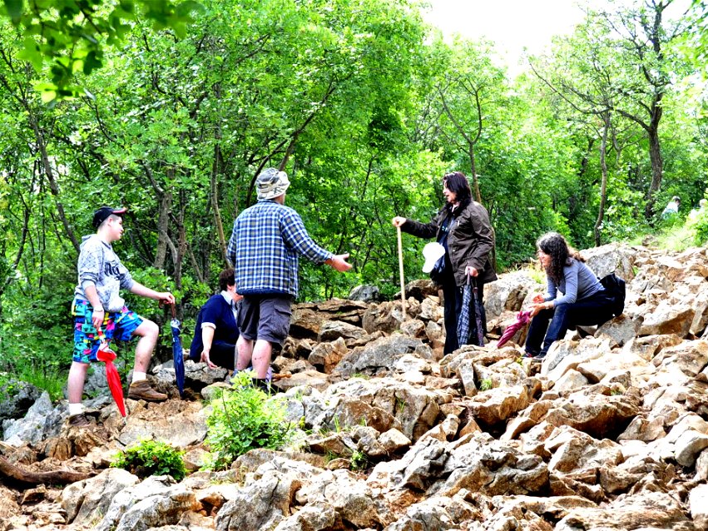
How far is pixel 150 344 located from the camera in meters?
7.89

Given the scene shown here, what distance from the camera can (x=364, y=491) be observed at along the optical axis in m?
4.36

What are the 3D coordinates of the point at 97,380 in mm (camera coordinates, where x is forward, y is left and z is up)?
(12166, 3667, -1649)

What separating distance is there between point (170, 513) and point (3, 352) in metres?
6.83

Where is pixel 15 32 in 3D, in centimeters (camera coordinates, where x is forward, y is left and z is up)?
(1068, 426, 292)

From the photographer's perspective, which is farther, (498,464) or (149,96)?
(149,96)

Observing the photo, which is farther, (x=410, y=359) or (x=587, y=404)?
(x=410, y=359)

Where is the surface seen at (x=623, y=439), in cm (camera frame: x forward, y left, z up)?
(544, -171, -110)

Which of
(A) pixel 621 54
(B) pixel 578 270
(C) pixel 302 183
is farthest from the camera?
(A) pixel 621 54

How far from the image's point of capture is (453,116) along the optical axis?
24452mm

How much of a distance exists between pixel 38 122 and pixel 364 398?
7.43 metres

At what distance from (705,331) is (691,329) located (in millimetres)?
285

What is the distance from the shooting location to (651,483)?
4.31 meters

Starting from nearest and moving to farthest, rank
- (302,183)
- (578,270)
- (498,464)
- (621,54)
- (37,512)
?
(498,464) < (37,512) < (578,270) < (302,183) < (621,54)

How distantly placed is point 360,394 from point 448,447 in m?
1.79

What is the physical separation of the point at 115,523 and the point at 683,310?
18.8 ft

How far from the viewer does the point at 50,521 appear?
5371 millimetres

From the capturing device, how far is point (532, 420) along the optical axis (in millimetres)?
5731

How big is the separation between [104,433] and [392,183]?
11.4 m

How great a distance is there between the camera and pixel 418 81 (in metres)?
21.8

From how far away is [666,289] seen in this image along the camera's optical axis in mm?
10423

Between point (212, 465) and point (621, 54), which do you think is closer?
point (212, 465)

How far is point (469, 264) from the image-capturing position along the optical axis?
28.8 ft
